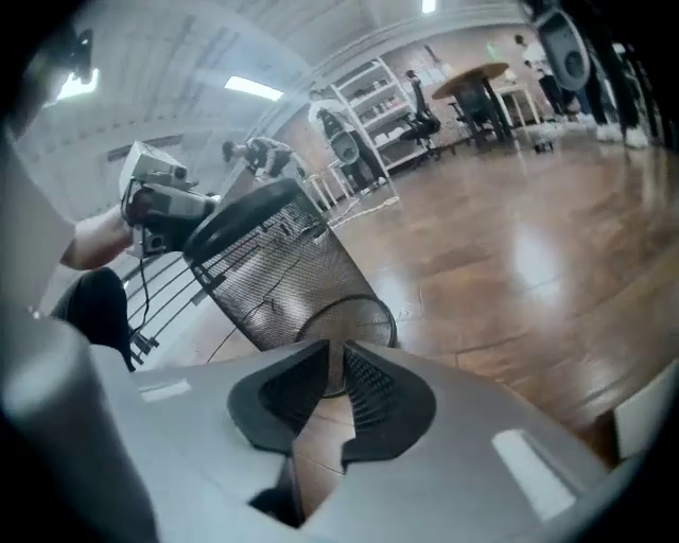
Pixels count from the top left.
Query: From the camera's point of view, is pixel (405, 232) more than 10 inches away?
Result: Yep
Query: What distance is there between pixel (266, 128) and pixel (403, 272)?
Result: 191 inches
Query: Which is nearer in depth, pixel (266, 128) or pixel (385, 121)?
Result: Pixel (385, 121)
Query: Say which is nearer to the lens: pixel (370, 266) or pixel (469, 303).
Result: Pixel (469, 303)
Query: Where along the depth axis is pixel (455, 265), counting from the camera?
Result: 11 inches
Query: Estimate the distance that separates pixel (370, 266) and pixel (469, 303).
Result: 11 inches
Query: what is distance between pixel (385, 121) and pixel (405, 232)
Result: 126 inches
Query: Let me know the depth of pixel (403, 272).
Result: 14 inches
